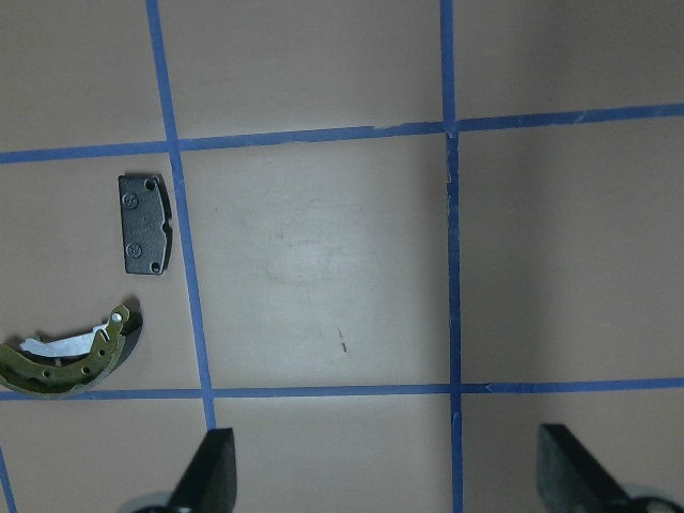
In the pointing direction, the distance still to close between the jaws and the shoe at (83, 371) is 304 millimetres.
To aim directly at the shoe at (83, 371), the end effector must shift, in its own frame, down.
